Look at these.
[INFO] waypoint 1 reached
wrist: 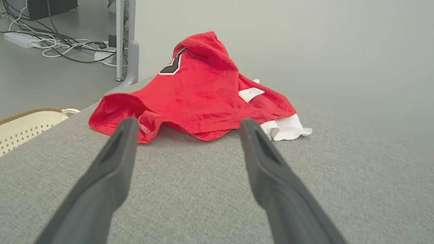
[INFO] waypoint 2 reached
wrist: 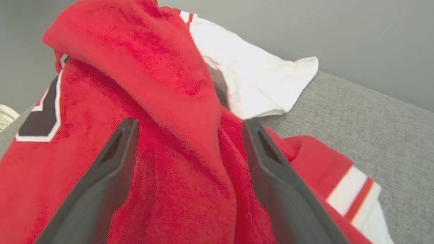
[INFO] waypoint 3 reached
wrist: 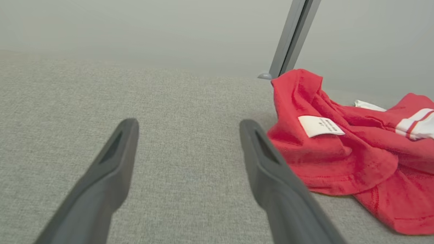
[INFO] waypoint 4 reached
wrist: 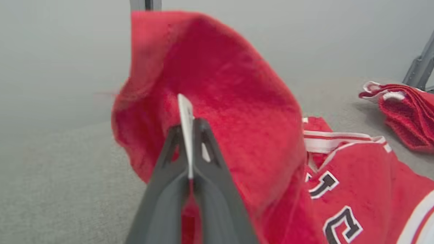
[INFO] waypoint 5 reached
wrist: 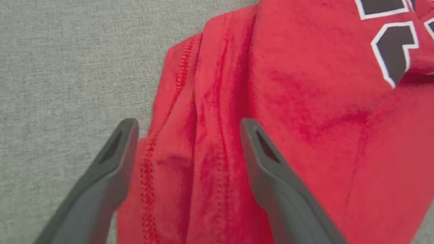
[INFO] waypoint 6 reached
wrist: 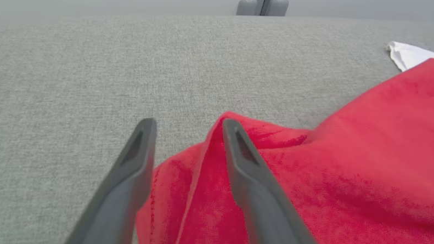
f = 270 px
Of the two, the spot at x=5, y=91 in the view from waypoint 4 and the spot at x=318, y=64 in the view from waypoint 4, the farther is the spot at x=318, y=64 in the view from waypoint 4.
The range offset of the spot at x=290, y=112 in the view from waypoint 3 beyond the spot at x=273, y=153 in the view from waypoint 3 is 0.155m.
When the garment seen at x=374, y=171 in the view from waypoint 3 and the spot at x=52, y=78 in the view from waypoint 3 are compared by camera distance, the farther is the spot at x=52, y=78 in the view from waypoint 3.
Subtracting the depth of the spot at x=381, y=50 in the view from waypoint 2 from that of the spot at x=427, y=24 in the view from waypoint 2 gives -0.060m.
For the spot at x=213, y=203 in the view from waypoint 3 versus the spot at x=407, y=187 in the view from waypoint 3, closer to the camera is the spot at x=213, y=203 in the view from waypoint 3.
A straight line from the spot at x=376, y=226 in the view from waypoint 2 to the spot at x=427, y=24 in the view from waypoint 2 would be 0.369m long.
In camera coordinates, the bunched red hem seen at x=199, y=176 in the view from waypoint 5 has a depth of 0.119m.
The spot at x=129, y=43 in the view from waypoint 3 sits 0.671m from the camera.
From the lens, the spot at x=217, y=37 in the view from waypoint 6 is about 0.249m away.
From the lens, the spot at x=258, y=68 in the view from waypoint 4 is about 0.113m away.
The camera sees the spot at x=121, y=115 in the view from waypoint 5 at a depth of 0.136m.
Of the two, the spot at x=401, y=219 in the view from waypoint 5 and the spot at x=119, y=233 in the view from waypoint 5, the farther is the spot at x=401, y=219 in the view from waypoint 5.
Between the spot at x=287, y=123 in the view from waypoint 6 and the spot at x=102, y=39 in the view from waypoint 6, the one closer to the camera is the spot at x=287, y=123 in the view from waypoint 6.
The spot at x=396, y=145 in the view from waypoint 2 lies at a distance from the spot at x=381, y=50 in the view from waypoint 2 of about 0.320m.
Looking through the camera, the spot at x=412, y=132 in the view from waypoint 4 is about 0.340m away.
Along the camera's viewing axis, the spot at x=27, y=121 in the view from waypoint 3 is 0.253m out.
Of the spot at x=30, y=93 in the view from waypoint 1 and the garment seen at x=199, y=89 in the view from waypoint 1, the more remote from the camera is the spot at x=30, y=93 in the view from waypoint 1.
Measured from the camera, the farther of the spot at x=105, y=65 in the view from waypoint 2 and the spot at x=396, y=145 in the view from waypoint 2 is the spot at x=396, y=145 in the view from waypoint 2.
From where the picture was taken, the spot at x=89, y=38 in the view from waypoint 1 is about 1.603m away.
